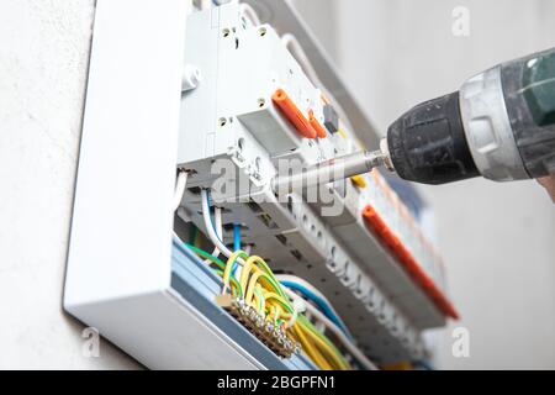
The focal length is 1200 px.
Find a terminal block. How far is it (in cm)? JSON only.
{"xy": [260, 326], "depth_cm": 67.8}
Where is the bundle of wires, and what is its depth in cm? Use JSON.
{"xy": [267, 296], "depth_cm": 70.1}
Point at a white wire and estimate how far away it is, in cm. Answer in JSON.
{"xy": [213, 233], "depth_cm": 70.0}
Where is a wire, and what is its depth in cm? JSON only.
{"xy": [315, 298], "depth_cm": 78.6}
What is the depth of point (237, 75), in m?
0.703
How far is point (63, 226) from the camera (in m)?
0.666
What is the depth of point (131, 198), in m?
0.651
